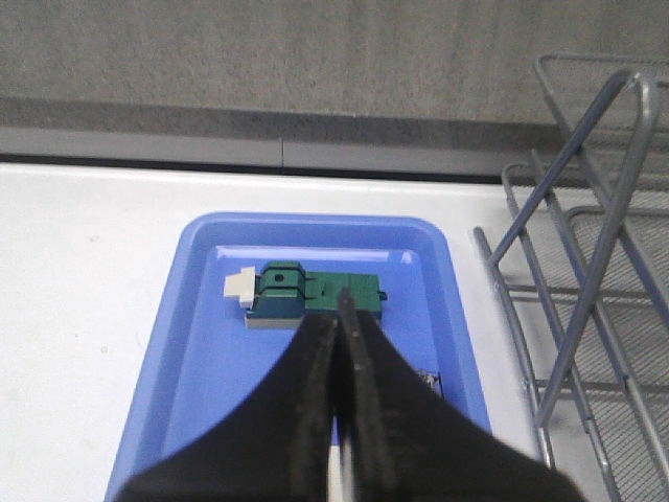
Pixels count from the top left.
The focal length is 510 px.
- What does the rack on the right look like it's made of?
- It seems to be made of metal wire.
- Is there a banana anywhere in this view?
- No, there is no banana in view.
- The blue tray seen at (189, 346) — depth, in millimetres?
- 444 mm.
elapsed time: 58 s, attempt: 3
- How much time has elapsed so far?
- 58 seconds
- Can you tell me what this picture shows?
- A dark gripper reaches over a blue tray holding a green and white object on a white surface, with a grey metal wire rack to the right and a grey panel behind.
